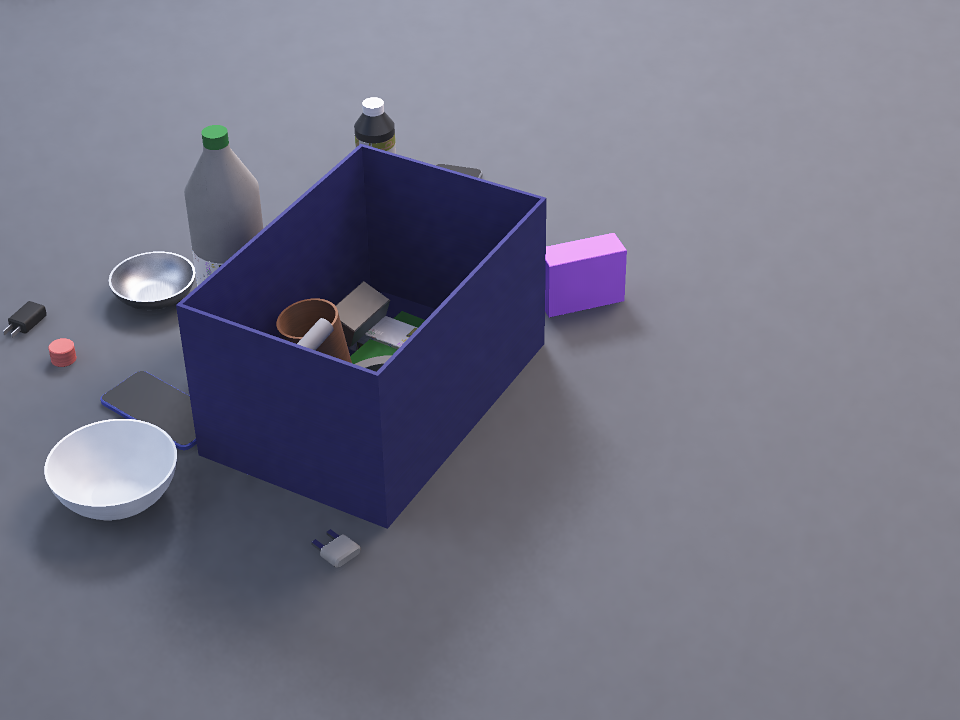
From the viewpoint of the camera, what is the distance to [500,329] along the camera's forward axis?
2066 millimetres

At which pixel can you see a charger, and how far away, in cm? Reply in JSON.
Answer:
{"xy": [25, 318], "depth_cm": 223.2}

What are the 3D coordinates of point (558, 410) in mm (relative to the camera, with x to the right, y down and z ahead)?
(95, 61, 2106)

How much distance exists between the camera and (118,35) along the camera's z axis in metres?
2.862

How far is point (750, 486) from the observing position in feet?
6.551

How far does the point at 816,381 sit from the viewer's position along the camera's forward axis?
214.3cm

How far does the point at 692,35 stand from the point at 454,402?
107.7cm

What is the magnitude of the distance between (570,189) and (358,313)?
0.477 meters

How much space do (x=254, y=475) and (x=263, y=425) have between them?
88 mm

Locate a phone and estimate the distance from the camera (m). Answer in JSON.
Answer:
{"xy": [154, 406], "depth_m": 2.108}

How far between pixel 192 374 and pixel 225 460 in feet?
0.396

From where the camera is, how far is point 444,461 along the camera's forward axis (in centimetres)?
203.6

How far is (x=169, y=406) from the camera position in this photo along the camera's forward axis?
2.108 metres

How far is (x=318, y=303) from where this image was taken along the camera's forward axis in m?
2.085

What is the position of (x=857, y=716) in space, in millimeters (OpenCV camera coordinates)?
(375, 354, 1733)

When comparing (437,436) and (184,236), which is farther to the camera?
(184,236)

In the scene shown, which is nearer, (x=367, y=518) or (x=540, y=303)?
(x=367, y=518)

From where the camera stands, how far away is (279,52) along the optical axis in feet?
9.221

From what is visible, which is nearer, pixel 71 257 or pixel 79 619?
pixel 79 619
